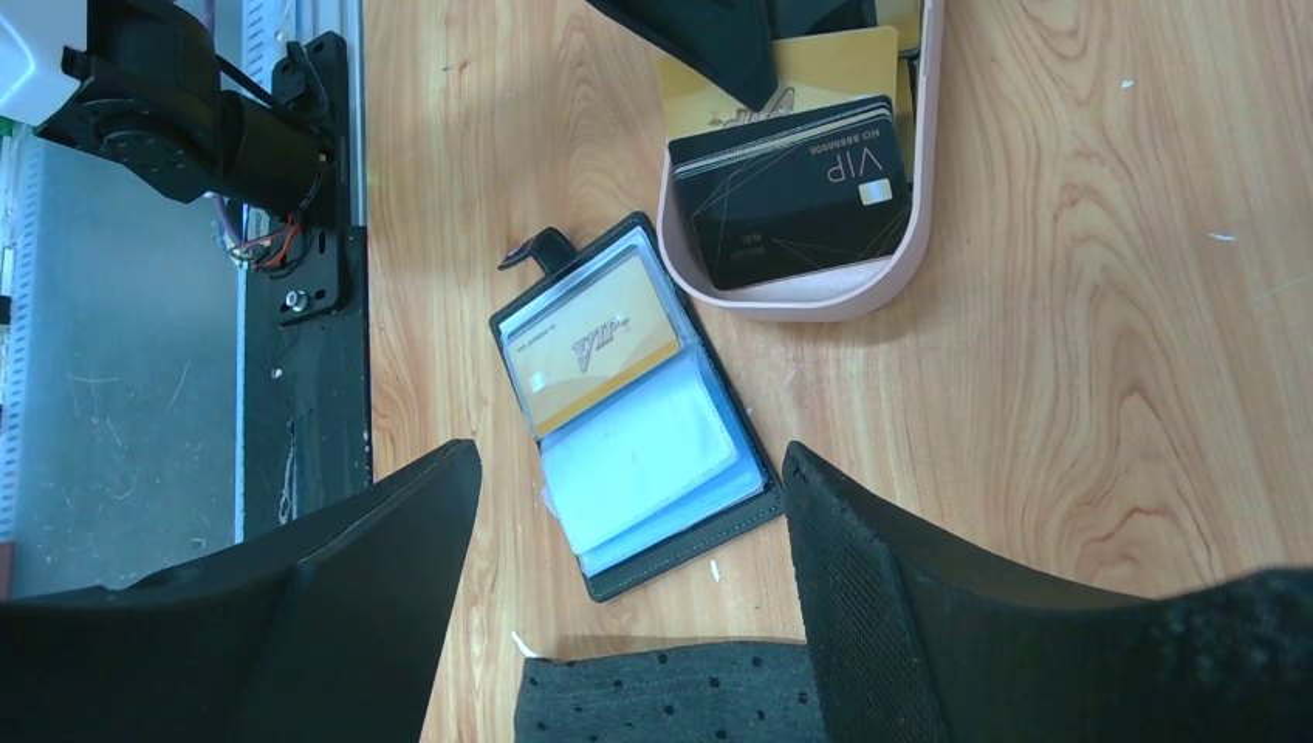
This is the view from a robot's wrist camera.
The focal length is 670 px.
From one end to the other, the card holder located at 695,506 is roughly 6.8 in.
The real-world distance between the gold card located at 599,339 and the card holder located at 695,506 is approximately 3.6 in.
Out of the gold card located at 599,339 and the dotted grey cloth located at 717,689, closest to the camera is the dotted grey cloth.
